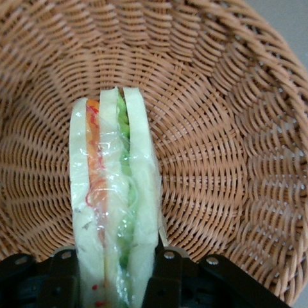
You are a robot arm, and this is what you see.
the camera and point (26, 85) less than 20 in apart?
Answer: Yes.
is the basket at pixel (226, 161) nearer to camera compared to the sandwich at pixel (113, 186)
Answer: No.
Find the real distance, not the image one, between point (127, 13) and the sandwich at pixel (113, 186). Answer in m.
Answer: About 0.126 m apart.
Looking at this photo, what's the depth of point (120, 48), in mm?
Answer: Point (120, 48) sits about 201 mm away.
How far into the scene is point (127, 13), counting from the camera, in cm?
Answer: 17.3 cm from the camera.
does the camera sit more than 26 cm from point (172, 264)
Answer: No.
